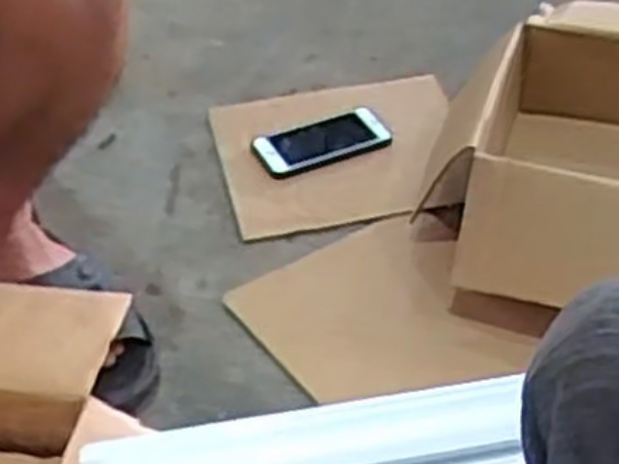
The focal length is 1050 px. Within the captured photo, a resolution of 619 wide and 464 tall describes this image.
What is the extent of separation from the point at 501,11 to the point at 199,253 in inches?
25.95

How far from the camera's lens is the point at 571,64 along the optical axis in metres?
1.22

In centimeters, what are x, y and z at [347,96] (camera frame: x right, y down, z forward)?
(4.9, -17.3, 134.6)

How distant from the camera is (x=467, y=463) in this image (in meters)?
0.68

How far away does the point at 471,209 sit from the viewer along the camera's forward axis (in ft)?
3.28

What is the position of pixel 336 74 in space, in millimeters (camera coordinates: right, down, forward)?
(37, -212, 1415)

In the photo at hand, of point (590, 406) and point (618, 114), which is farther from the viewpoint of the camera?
point (618, 114)

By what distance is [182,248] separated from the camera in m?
1.15

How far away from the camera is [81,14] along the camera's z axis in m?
0.79

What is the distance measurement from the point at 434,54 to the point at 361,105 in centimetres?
17.2

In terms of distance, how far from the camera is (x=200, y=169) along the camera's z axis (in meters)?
1.29

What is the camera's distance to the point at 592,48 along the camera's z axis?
1218mm

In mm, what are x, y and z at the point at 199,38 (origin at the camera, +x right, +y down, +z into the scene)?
(-152, -270, 1494)

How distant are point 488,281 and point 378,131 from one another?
13.94 inches

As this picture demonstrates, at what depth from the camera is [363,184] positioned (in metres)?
1.23

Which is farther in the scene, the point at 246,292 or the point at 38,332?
the point at 246,292

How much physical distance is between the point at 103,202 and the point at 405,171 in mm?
366

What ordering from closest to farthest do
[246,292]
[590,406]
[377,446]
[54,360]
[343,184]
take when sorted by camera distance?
[590,406] < [377,446] < [54,360] < [246,292] < [343,184]

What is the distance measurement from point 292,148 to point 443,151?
0.18 m

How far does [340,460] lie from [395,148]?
0.65 m

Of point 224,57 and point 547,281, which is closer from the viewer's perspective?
point 547,281

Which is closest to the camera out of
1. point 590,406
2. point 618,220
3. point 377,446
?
point 590,406

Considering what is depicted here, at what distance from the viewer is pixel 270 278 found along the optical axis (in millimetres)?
1112
